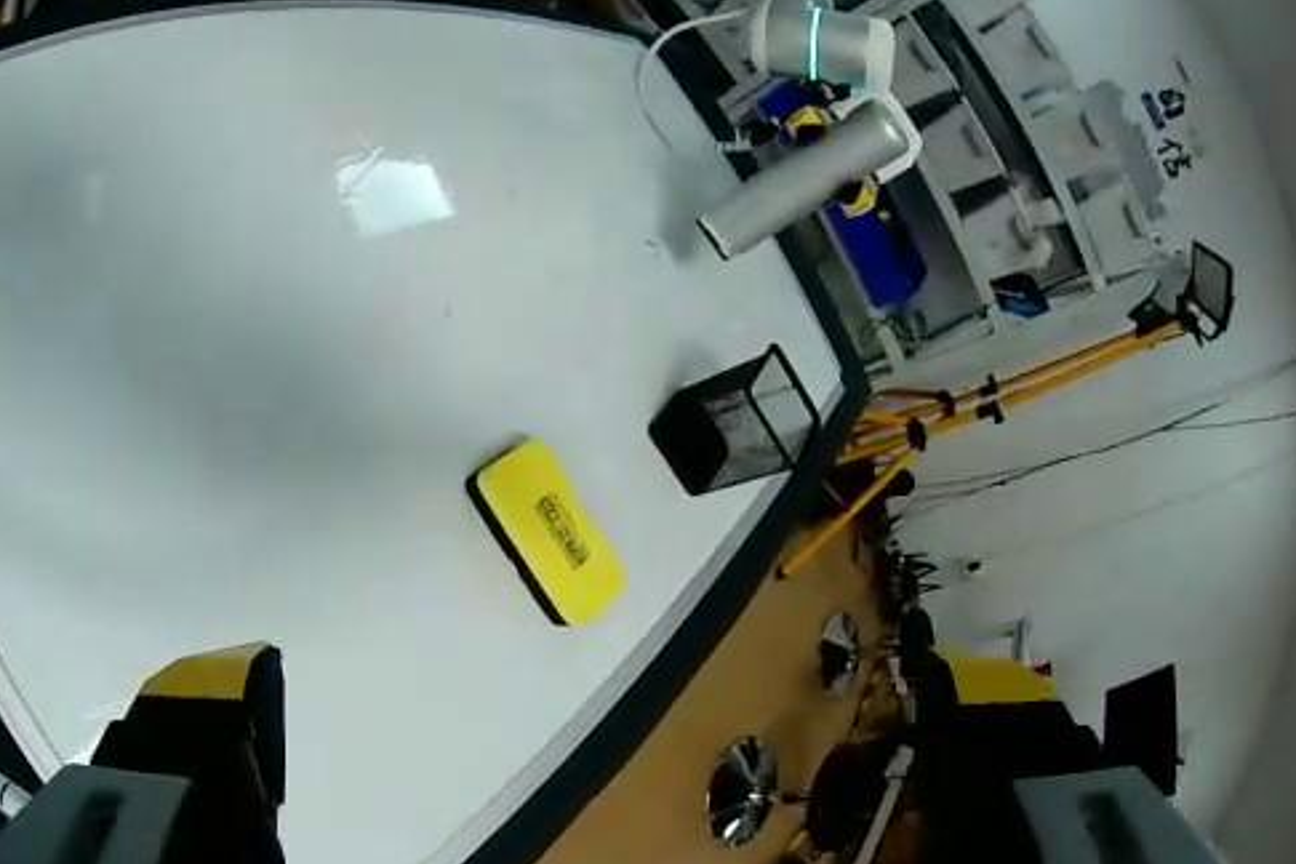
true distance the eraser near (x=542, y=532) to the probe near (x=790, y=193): 12 inches
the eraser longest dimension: 4 inches
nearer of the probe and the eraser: the eraser
